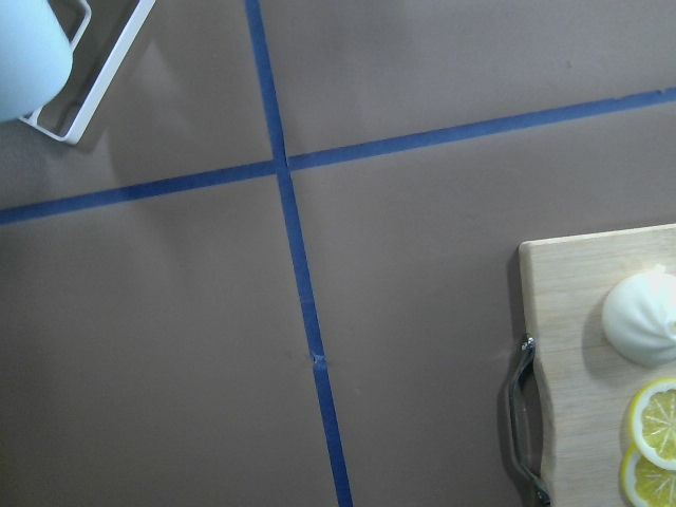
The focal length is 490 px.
Guess how far the spot at pixel column 106, row 69 is from the lens. (Unit: cm) A rough figure will do. Digits only.
=> 32
What is the true 3D distance from the spot at pixel column 225, row 126 to the spot at pixel column 6, row 375? (Unit: cm) A rough figure will do. Digits only.
=> 22
the spot at pixel column 617, row 176 further than 80cm from cam
Answer yes or no.
=> No
is the spot at pixel column 298, row 296 closer than 10cm to the camera
Answer yes or no.
=> No
I want to know how far the spot at pixel column 298, row 296 is from the spot at pixel column 617, row 176. (Unit: cm) A rough figure will do. Digits only.
=> 23
Range to the spot at pixel column 45, row 247? (Unit: cm) A rough figure will do. Digits only.
=> 33
